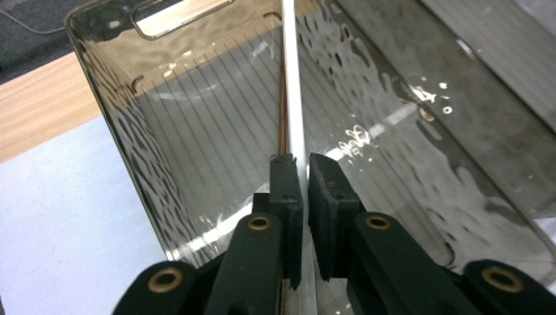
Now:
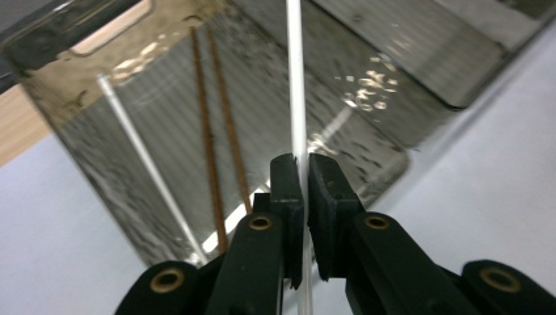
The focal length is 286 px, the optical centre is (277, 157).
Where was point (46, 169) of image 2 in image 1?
[87, 157]
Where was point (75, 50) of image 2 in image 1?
[141, 31]
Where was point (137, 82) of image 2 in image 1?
[199, 74]
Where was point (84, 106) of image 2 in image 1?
[138, 93]
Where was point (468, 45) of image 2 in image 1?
out of view
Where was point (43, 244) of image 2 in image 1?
[71, 242]
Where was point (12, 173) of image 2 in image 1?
[51, 154]
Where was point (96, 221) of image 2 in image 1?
[131, 227]
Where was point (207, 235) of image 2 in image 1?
hidden
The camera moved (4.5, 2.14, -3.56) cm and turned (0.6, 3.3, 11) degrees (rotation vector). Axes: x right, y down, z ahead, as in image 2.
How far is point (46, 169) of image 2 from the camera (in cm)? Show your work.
Match in image 1: (87, 157)
Lens distortion: small
With the camera's turn undone = (87, 157) rotated by (-0.6, -3.3, -11) degrees = (66, 199)
Disparity in y = 199 - 169 = 30 px
Pixels from centre = 199 - 157 = 42 px
Depth = (focal length * move down - pixels from centre * move ahead) / disparity = (286 * 2.14 - 42 * (-3.56)) / 30 = (612.04 - (-149.52)) / 30 = 761.56 / 30 = 25.4 cm
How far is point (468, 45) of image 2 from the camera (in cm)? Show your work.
Match in image 1: out of view, so can't triangulate
Depth ~ 27.5 cm
